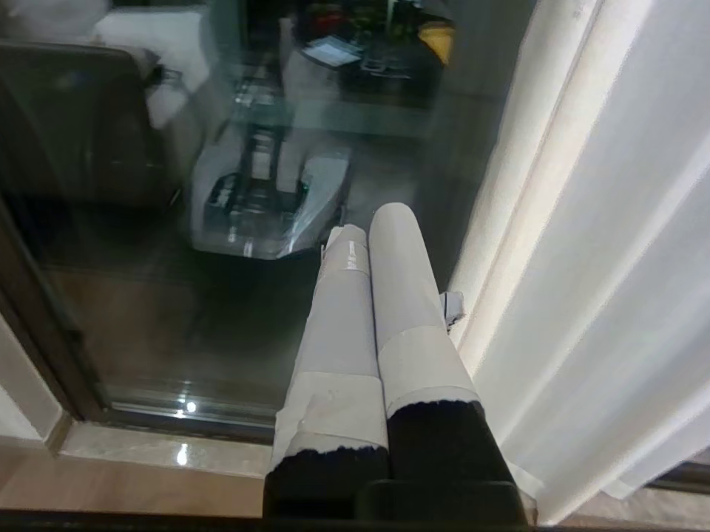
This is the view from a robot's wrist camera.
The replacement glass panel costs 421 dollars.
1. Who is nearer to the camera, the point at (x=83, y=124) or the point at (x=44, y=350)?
The point at (x=83, y=124)
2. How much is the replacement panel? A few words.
421 dollars
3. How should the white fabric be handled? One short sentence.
Grasp it gently by a fold and avoid yanking it.
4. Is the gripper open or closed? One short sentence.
The gripper looks closed, with its two fingers side by side.
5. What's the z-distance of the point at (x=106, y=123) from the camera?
65.8 centimetres
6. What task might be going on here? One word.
Unclear
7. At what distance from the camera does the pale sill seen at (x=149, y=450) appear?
115.6 centimetres
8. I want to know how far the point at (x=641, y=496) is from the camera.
121.2 centimetres
